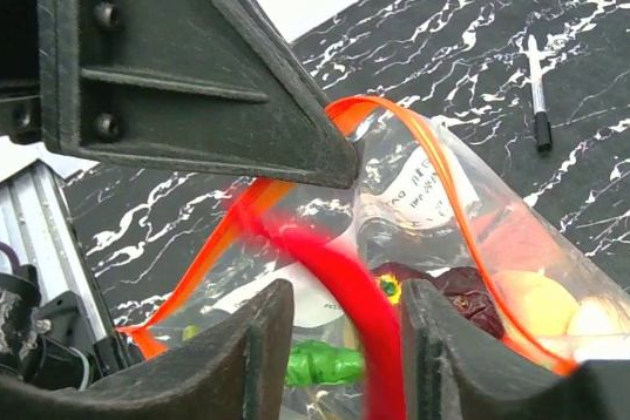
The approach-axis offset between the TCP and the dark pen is 292 mm.
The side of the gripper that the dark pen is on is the right.
